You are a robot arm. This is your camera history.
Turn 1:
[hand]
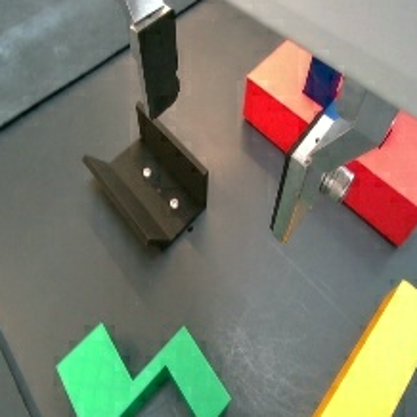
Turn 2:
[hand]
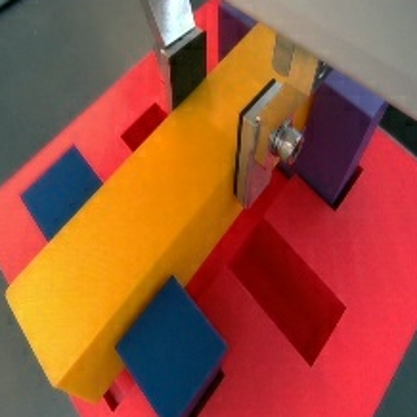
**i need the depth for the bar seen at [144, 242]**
0.112 m.

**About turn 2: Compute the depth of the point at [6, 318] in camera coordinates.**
0.219 m.

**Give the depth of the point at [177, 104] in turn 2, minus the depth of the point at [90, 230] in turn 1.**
-0.204 m.

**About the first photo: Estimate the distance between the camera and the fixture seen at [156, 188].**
0.364 m.

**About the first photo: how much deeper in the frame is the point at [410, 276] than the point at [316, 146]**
0.217 m.

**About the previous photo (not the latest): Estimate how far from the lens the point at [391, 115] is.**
0.086 m.

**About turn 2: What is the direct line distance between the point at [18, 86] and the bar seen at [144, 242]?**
0.275 m.

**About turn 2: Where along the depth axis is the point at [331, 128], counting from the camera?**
0.161 m.

